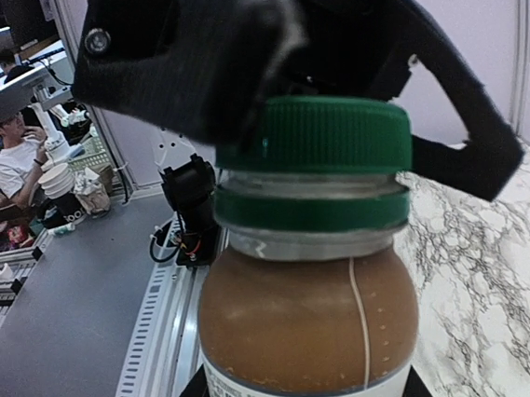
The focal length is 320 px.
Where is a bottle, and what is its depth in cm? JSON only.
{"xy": [309, 308], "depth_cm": 5.1}
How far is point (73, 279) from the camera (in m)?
0.534
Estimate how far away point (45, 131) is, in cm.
102.9
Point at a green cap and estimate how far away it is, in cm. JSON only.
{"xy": [318, 133], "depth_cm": 4.9}
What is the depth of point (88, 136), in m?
1.064
